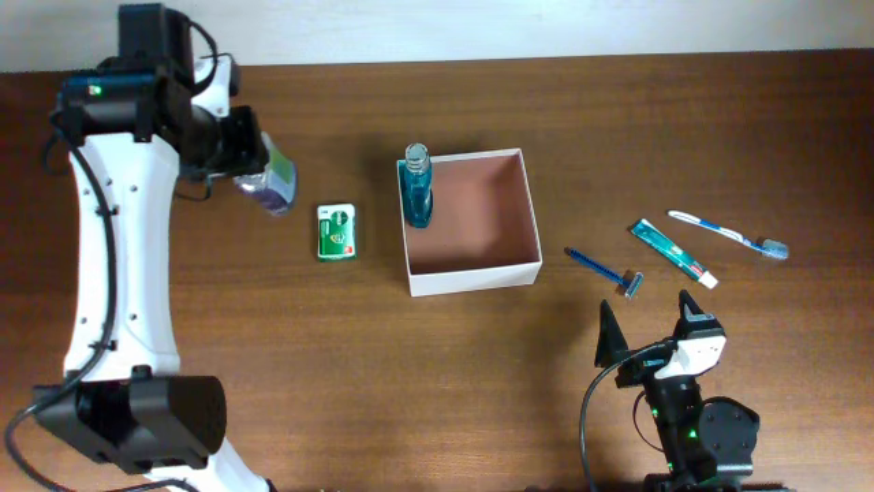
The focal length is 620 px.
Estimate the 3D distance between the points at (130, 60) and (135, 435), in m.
0.307
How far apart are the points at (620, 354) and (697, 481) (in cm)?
14.7
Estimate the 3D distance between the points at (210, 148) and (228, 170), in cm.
4.5
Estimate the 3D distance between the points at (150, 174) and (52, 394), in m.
0.166
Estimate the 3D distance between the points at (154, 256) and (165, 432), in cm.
12.8
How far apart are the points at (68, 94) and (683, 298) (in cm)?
67.5
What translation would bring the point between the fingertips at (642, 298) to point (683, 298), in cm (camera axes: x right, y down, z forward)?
4.9, 0.0, -0.5
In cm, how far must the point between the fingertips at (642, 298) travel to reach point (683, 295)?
4.9
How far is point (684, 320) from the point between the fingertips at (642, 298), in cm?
5.9
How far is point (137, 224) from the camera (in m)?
0.449
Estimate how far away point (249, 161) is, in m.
0.642
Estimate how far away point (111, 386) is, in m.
0.501
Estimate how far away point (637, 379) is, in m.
0.719
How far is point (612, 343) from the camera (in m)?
0.705
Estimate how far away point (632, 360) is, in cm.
69.9
